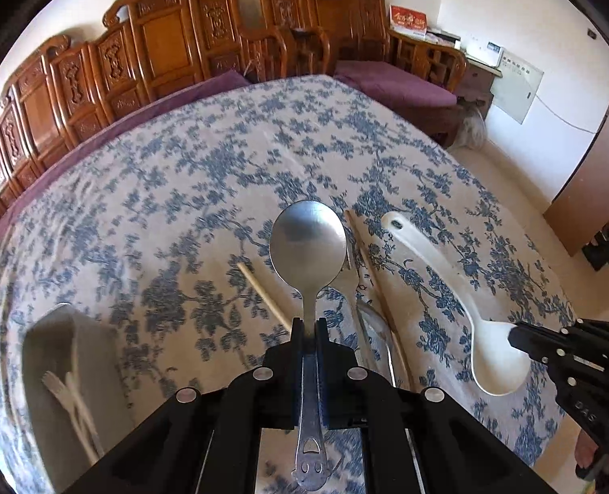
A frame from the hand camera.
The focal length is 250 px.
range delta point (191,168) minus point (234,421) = 9.9 inches
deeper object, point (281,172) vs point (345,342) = Point (281,172)
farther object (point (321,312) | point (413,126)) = Point (413,126)
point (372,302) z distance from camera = 7.8 inches
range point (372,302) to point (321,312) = 1.7 inches
